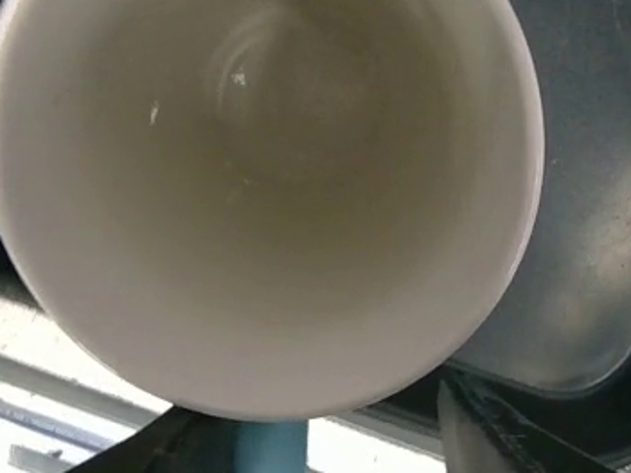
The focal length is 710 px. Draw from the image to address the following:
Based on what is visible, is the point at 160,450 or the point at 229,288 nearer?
the point at 160,450

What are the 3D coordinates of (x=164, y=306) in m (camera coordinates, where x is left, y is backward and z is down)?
(0.028, -0.129, 0.013)

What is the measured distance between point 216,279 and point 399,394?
0.282ft

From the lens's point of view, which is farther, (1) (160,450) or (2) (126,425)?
(2) (126,425)

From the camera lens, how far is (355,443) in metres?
0.230

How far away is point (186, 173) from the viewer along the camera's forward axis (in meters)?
0.159

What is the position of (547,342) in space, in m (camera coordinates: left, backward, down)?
(-0.073, -0.217, 0.033)

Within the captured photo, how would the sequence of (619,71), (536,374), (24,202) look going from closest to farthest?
(24,202)
(619,71)
(536,374)

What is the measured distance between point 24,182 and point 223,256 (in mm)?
46

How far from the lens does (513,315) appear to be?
21.5 centimetres

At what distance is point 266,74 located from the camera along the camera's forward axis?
6.83 inches

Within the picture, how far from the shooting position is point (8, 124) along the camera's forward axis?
0.362 ft

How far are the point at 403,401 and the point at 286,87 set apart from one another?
95mm

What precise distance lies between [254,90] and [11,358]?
0.124 metres

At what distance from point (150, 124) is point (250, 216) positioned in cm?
3.1

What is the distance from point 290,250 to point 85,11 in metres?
0.064

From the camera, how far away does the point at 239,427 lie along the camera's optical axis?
13.4 centimetres

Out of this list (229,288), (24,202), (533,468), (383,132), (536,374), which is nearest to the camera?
(533,468)

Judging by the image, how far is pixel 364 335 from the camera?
0.401 ft

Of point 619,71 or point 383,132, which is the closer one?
point 383,132

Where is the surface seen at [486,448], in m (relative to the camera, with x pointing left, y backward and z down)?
(-0.025, -0.100, 0.031)

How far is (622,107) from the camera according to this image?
0.647 feet

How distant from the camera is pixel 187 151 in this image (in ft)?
0.532
